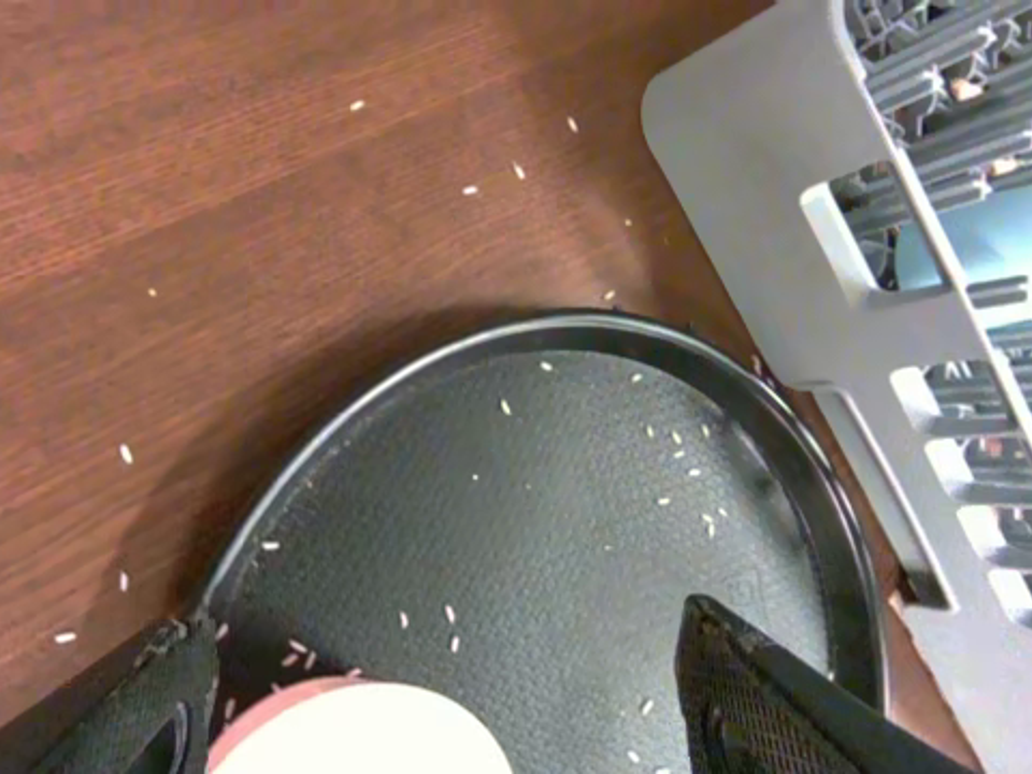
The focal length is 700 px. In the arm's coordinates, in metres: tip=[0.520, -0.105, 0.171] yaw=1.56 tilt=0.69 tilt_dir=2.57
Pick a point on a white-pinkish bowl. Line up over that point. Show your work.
White-pinkish bowl: at (357, 738)
Spot straight below the gripper: (259, 530)
Error right in the image ≈ 0.030 m
Error up in the image ≈ -0.065 m
Image right, in the arm's axes = (cos(yaw), sin(yaw)) = (cos(1.56), sin(1.56)) = (0.011, 1.000)
Image up, in the arm's axes = (-sin(yaw), cos(yaw)) = (-1.000, 0.011)
Move = error right * image right + error up * image up = 0.030 * (0.011, 1.000) + (-0.065) * (-1.000, 0.011) = (0.065, 0.029) m
Target = tip + move = (0.520, -0.105) + (0.065, 0.029) = (0.585, -0.076) m
Length of the move = sqrt(0.065^2 + 0.029^2) = 0.071 m
Lined up before the move (within 0.02 m)? 0.071 >= 0.02, so no
